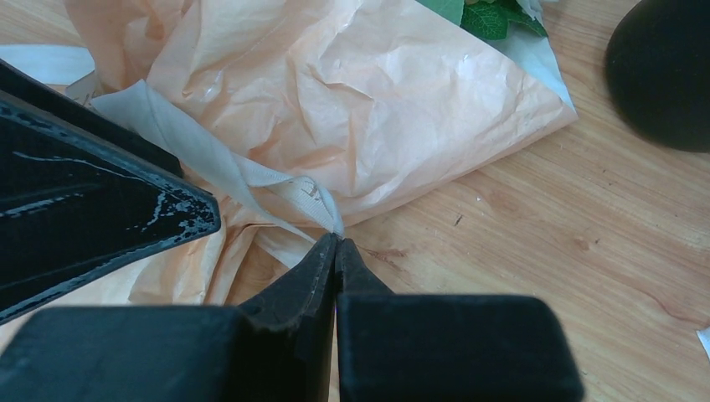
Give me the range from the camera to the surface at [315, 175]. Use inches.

About 6.7 inches from the camera.

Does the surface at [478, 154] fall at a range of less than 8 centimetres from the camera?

no

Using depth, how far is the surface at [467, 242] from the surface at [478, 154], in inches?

About 2.3 inches apart.

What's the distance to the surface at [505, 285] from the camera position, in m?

Roughly 0.206 metres.

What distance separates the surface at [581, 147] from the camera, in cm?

About 21.4 centimetres.

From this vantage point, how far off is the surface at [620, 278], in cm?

The surface at [620, 278] sits about 20.3 centimetres away.

